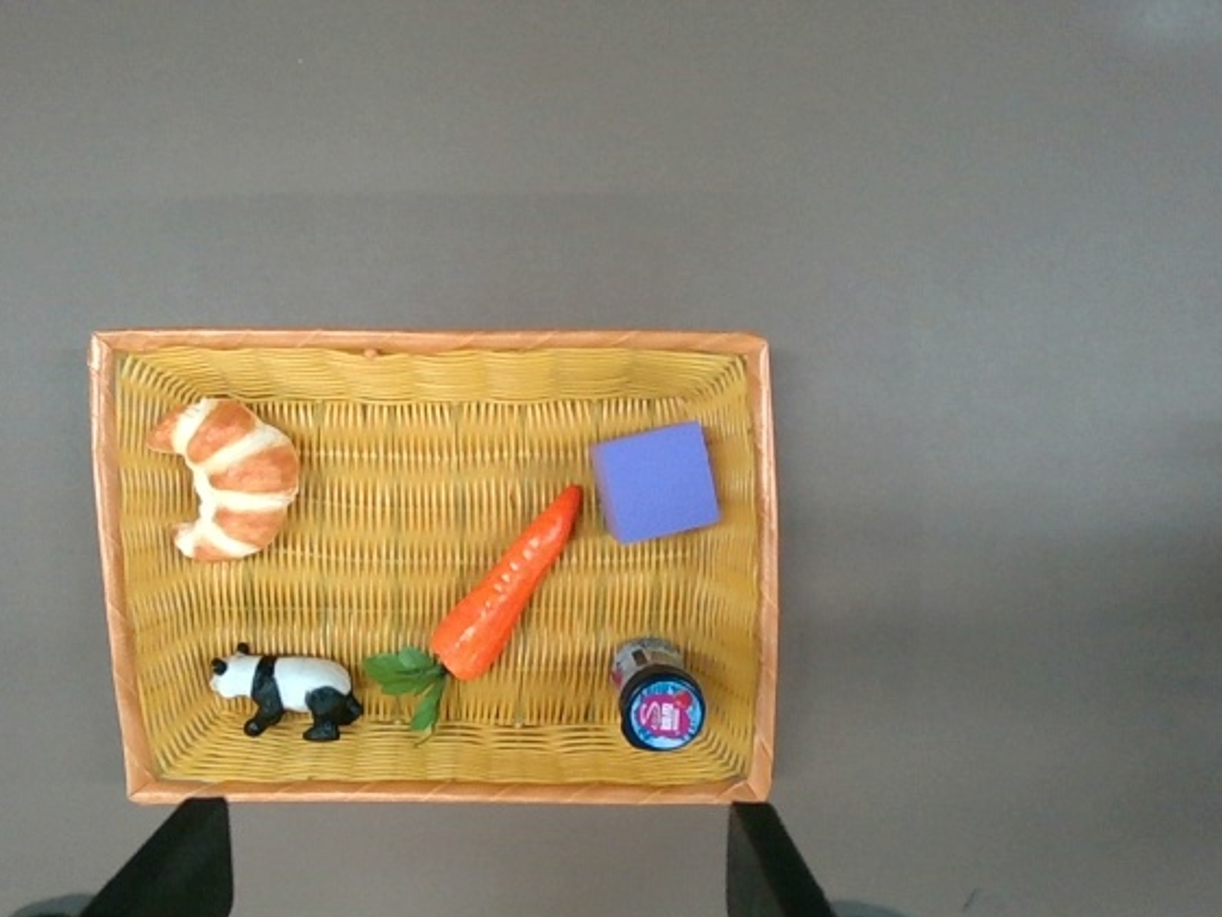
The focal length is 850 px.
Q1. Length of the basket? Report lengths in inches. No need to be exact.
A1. Looks like 16in.

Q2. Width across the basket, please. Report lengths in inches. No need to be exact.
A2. roughly 11in

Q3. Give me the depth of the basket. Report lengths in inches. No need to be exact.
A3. About 22in.

